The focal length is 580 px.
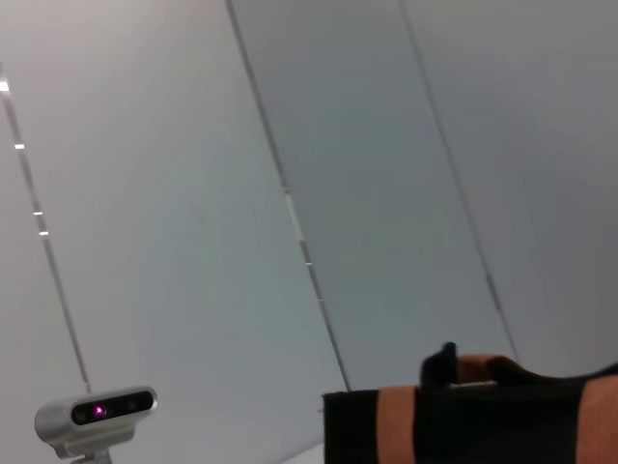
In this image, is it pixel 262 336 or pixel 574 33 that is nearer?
pixel 574 33

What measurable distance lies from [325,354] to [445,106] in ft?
1.706

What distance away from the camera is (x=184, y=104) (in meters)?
1.025

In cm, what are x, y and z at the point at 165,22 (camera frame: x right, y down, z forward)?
(-26.3, -37.1, 103.7)

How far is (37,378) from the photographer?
2.735 feet

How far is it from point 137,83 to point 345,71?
362 mm

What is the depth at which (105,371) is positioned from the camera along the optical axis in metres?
0.878

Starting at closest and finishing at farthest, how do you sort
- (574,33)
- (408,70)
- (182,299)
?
(574,33) < (408,70) < (182,299)

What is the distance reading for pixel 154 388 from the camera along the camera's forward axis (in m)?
0.907

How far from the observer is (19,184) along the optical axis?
2.872 ft

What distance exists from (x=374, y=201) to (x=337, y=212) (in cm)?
10.0

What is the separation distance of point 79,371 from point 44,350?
5.7 cm

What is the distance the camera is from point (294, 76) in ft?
3.249

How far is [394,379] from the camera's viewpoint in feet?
3.059

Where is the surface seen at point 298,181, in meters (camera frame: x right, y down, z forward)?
(-0.030, -0.094, 1.049)

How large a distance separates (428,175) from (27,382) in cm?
62.6

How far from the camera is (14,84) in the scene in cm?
89.5

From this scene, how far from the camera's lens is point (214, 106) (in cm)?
105.2

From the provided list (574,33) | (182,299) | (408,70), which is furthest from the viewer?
(182,299)

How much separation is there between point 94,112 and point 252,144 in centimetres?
27.3

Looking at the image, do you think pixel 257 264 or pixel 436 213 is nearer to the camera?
pixel 436 213

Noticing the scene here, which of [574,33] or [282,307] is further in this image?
[282,307]

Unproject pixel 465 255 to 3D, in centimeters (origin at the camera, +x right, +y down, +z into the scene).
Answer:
(19.5, 2.9, 75.9)
